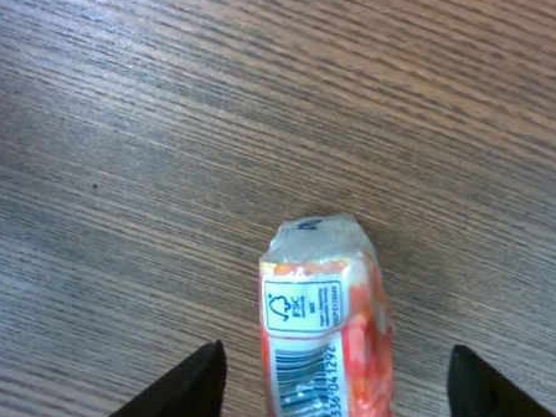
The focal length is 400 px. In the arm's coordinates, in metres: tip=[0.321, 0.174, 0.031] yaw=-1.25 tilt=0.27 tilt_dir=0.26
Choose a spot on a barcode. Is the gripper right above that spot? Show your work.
Barcode: pixel (300, 394)
Spot straight below the gripper: (335, 364)
Error right in the picture ≈ -0.008 m
Error up in the picture ≈ -0.001 m
Picture right, in the arm's axes = (cos(yaw), sin(yaw)) = (cos(-1.25), sin(-1.25)) = (0.315, -0.949)
Picture up, in the arm's axes = (-sin(yaw), cos(yaw)) = (0.949, 0.315)
Move = error right * picture right + error up * picture up = -0.008 * (0.315, -0.949) + (-0.001) * (0.949, 0.315) = (-0.003, 0.007) m
New position = tip + move = (0.321, 0.174) + (-0.003, 0.007) = (0.318, 0.181) m
Distance to move = sqrt((-0.003)^2 + 0.007^2) = 0.008 m
Lined up (within 0.02 m)? 0.008 < 0.02, so yes
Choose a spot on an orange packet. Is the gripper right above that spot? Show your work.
Orange packet: pixel (320, 303)
Spot straight below the gripper: (335, 364)
Error right in the picture ≈ -0.003 m
Error up in the picture ≈ 0.019 m
Picture right, in the arm's axes = (cos(yaw), sin(yaw)) = (cos(-1.25), sin(-1.25)) = (0.315, -0.949)
Picture up, in the arm's axes = (-sin(yaw), cos(yaw)) = (0.949, 0.315)
Move = error right * picture right + error up * picture up = -0.003 * (0.315, -0.949) + 0.019 * (0.949, 0.315) = (0.017, 0.009) m
New position = tip + move = (0.321, 0.174) + (0.017, 0.009) = (0.338, 0.183) m
Distance to move = sqrt(0.017^2 + 0.009^2) = 0.019 m
Lined up (within 0.02 m)? 0.019 < 0.02, so yes
